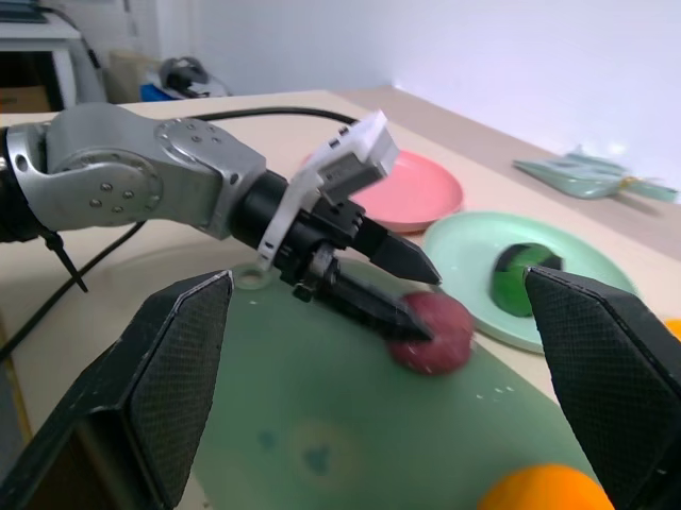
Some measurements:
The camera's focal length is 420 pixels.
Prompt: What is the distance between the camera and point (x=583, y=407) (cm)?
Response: Roughly 7.7 cm

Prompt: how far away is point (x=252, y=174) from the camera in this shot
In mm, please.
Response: Roughly 247 mm

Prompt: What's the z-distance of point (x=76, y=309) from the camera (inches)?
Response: Roughly 11.6 in

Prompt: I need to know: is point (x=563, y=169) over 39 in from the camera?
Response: No

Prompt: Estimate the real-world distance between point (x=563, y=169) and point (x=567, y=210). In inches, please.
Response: Roughly 4.0 in

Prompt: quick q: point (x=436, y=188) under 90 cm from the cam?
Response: Yes

